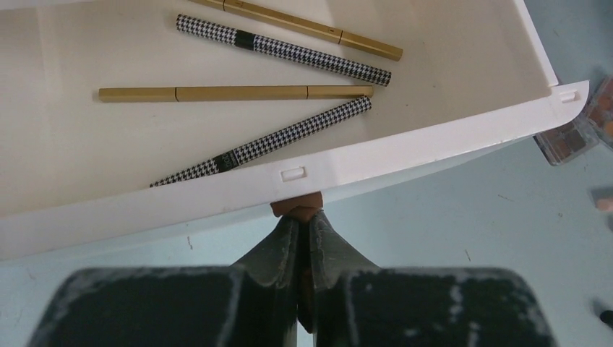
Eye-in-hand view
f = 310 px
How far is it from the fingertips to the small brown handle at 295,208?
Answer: approximately 2.2 cm
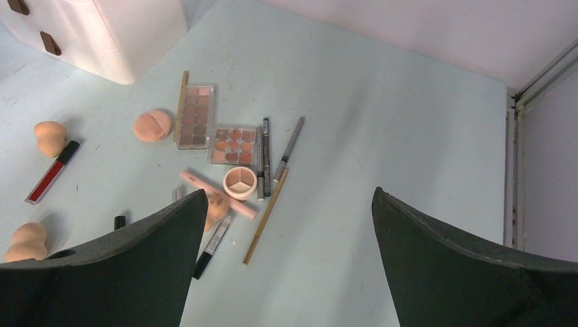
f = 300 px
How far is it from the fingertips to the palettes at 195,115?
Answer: approximately 39.3 cm
